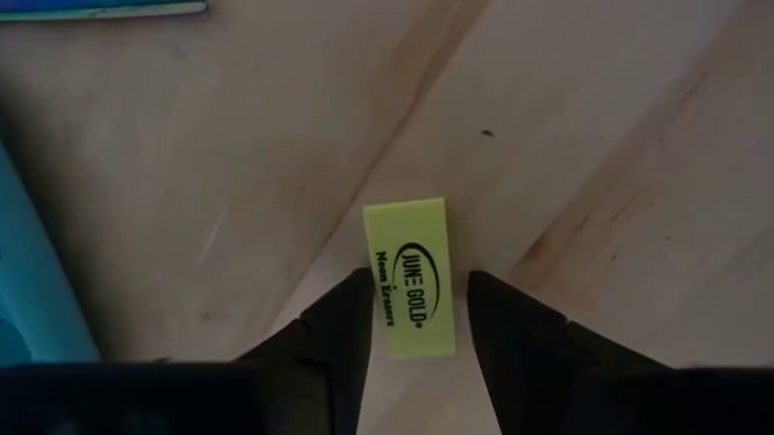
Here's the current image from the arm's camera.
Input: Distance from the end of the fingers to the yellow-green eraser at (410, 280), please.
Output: About 0.6 cm.
